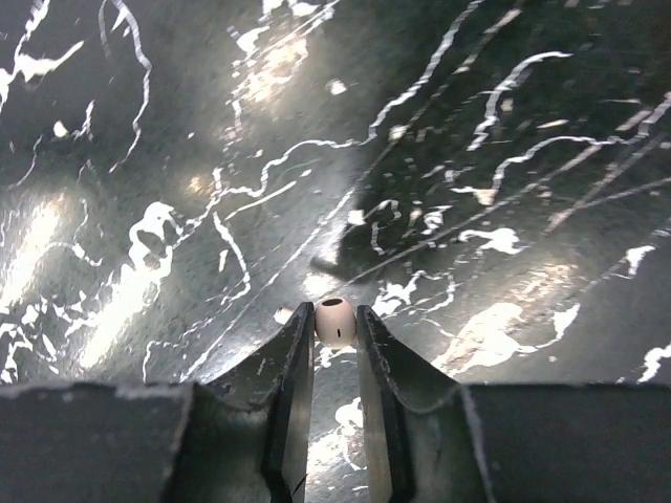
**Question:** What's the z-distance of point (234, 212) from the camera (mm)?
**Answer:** about 175 mm

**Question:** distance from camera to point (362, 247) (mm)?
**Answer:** about 168 mm

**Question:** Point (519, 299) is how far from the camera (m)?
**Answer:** about 0.162 m

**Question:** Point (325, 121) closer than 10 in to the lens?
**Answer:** yes

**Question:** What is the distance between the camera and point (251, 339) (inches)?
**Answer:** about 7.8 in

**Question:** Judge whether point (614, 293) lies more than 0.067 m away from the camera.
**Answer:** yes

